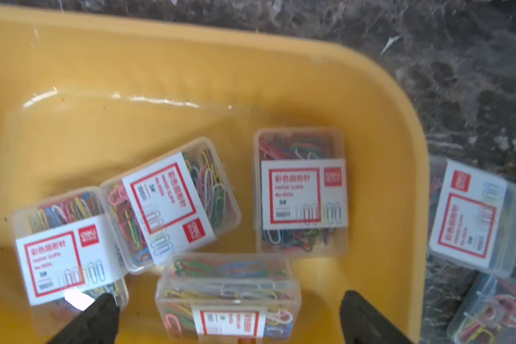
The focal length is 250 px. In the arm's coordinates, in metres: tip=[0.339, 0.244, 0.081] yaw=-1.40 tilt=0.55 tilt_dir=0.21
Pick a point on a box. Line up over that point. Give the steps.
Box: at (226, 298)
Going straight down, the gripper lands at: (232, 281)
Error right in the picture ≈ -0.002 m
Error up in the picture ≈ -0.008 m
Picture right, in the arm's axes = (cos(yaw), sin(yaw)) = (cos(-1.40), sin(-1.40)) = (0.170, -0.985)
Picture up, in the arm's axes = (-sin(yaw), cos(yaw)) = (0.985, 0.170)
Move = error right × picture right + error up × picture up = -0.002 × (0.170, -0.985) + (-0.008) × (0.985, 0.170) = (-0.008, 0.001) m
Target = tip + move = (0.339, 0.244) + (-0.008, 0.001) = (0.331, 0.245) m
Distance to move = √((-0.008)² + 0.001²) = 0.008 m
Lined up already (within 0.02 m)? 0.008 < 0.02, so yes
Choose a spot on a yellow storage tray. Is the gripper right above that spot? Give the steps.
Yellow storage tray: at (27, 103)
Going straight down, the gripper lands at: (232, 281)
Error right in the picture ≈ -0.137 m
Error up in the picture ≈ 0.093 m
Picture right, in the arm's axes = (cos(yaw), sin(yaw)) = (cos(-1.40), sin(-1.40)) = (0.170, -0.985)
Picture up, in the arm's axes = (-sin(yaw), cos(yaw)) = (0.985, 0.170)
Move = error right × picture right + error up × picture up = -0.137 × (0.170, -0.985) + 0.093 × (0.985, 0.170) = (0.068, 0.151) m
Target = tip + move = (0.339, 0.244) + (0.068, 0.151) = (0.407, 0.395) m
Distance to move = √(0.068² + 0.151²) = 0.166 m
Lined up (within 0.02 m)? 0.166 ≥ 0.02, so no
